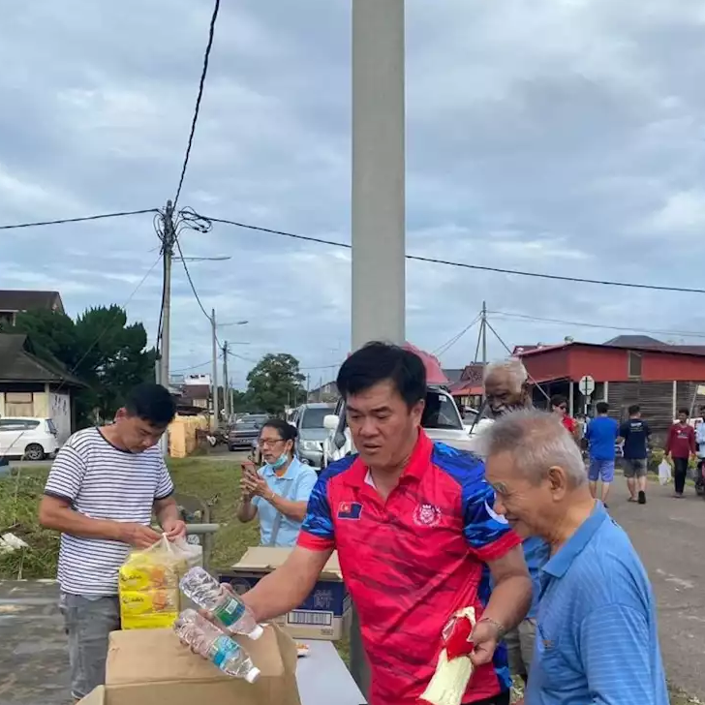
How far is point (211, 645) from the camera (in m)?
2.309
